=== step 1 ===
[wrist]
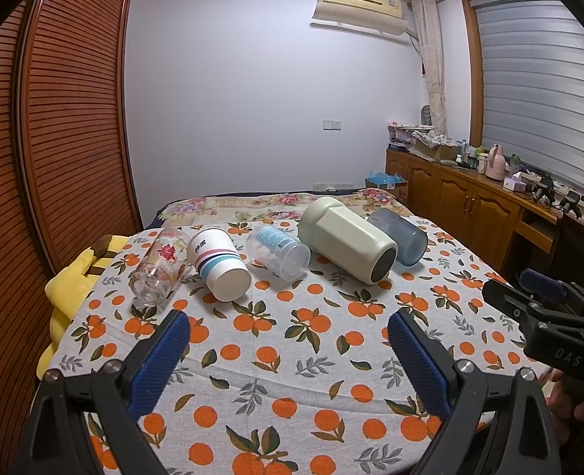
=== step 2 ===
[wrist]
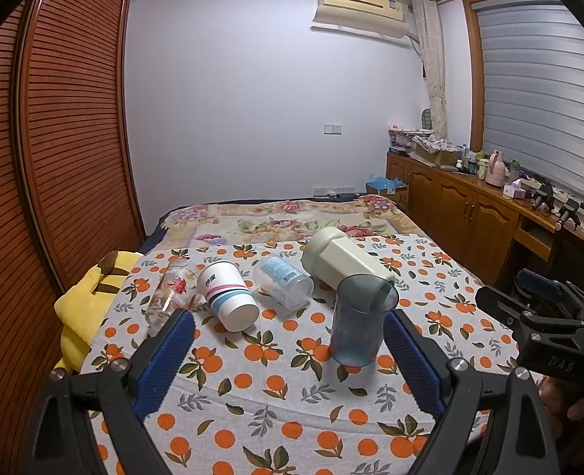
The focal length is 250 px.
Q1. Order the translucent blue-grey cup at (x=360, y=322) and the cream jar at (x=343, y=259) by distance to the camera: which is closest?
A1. translucent blue-grey cup

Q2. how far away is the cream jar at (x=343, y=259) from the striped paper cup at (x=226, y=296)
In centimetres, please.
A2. 17

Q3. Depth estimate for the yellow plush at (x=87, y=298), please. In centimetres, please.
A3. 43

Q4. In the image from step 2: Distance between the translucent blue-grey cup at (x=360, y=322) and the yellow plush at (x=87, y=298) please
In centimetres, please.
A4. 58

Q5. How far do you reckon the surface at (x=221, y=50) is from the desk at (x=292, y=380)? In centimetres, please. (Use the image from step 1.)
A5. 233

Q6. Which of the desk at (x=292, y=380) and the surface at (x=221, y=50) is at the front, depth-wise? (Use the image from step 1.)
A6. desk at (x=292, y=380)

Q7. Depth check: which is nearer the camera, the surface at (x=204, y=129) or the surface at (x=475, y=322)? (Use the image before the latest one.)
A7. surface at (x=475, y=322)

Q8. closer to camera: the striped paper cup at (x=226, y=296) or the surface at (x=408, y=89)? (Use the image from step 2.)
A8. striped paper cup at (x=226, y=296)

